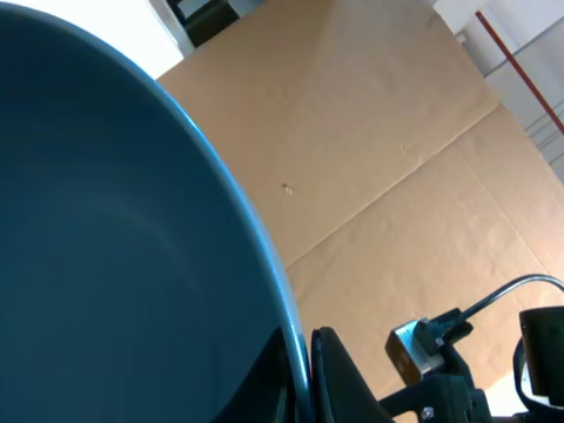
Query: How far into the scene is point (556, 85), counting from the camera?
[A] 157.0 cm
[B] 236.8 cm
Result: B
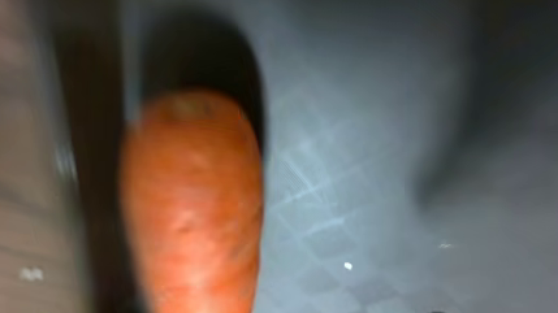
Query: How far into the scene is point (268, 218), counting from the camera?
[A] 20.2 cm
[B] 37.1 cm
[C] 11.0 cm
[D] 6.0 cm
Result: C
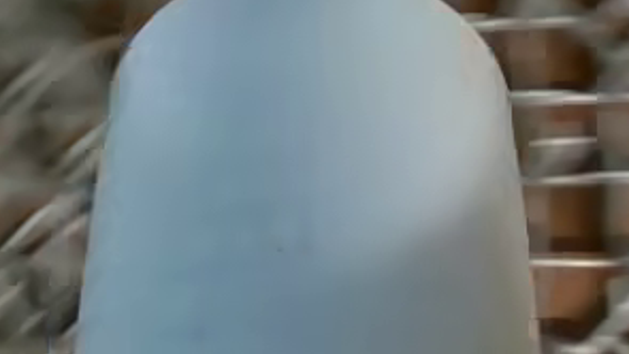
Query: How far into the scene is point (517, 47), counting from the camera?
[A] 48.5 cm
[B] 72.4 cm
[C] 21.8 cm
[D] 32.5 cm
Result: D
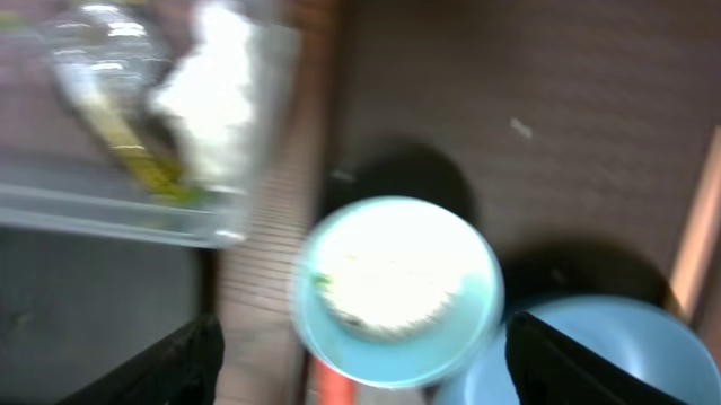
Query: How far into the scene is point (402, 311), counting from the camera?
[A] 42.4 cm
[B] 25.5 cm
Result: B
